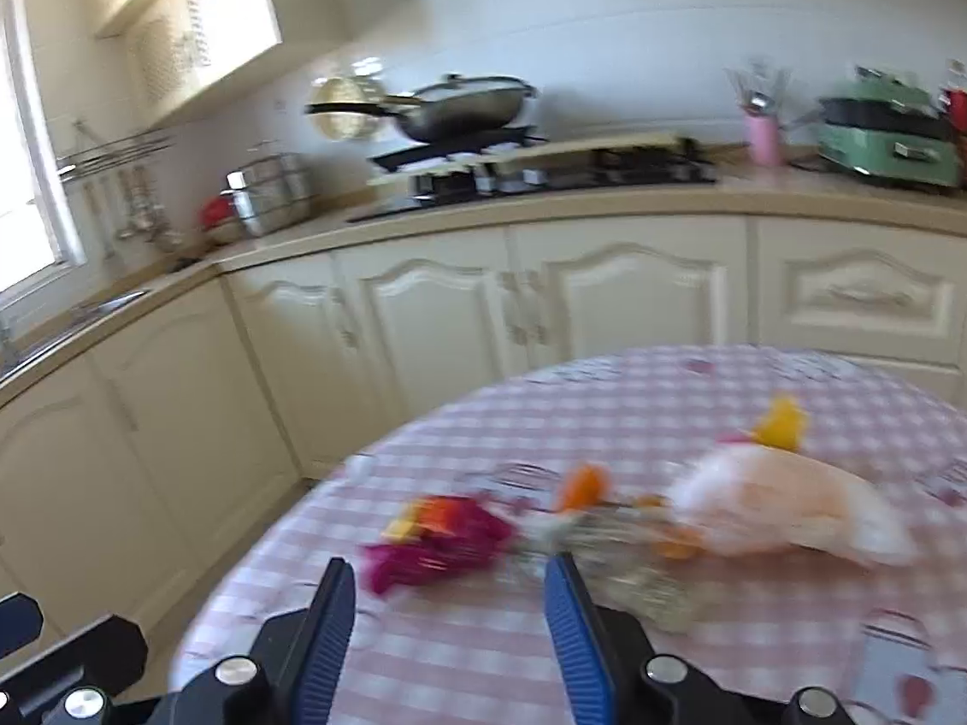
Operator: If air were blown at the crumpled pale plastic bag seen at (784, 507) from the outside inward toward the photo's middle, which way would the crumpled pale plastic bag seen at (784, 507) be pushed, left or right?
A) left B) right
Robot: A)
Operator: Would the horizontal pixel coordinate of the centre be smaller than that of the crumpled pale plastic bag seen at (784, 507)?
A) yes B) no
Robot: A)
